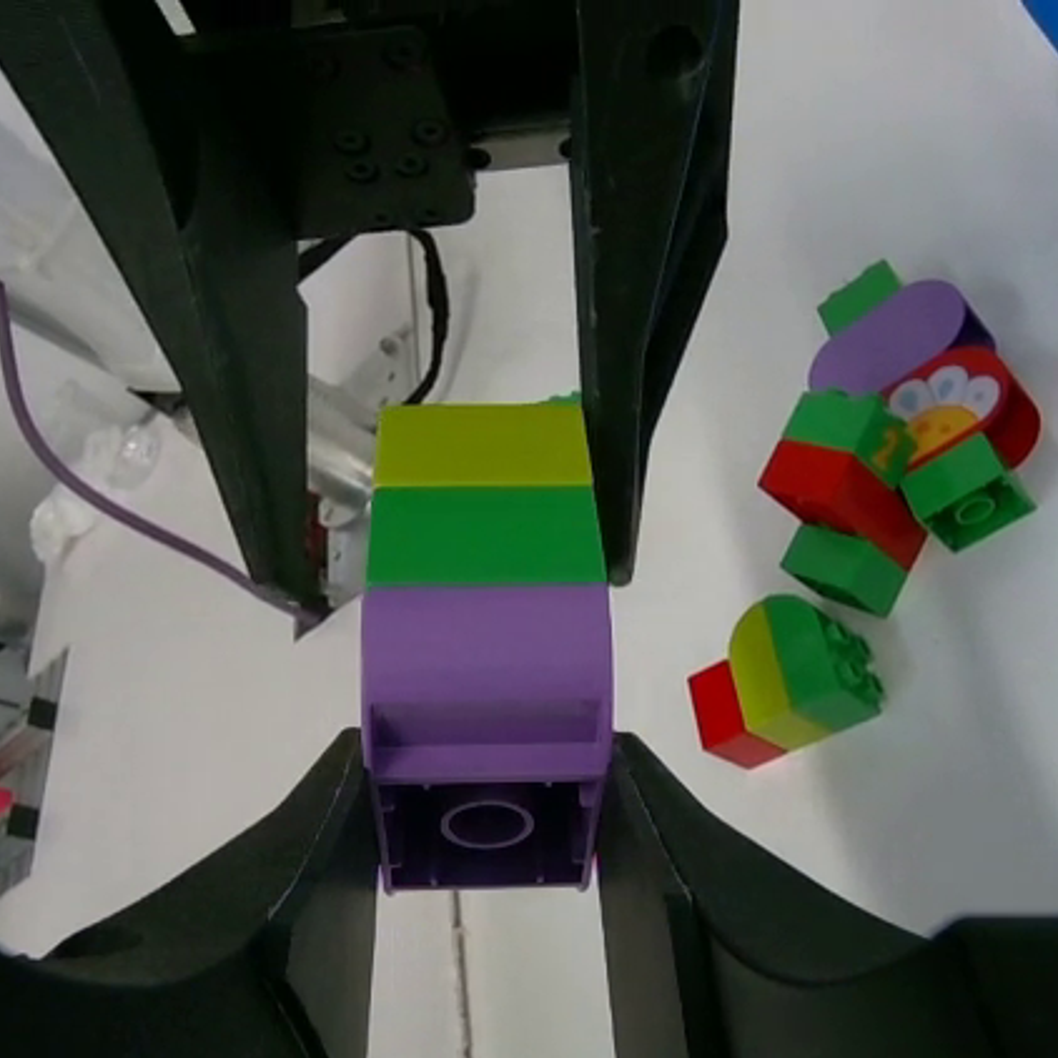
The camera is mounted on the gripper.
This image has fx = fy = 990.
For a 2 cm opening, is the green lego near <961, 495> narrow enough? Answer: No
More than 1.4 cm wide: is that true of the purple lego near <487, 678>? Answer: Yes
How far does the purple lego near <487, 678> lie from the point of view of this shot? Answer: ~12.4 cm
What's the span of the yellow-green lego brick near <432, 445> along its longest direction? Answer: ~3.1 cm
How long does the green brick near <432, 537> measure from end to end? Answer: ~3.1 cm
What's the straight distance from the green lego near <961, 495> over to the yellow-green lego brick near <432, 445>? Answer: ~24.5 cm
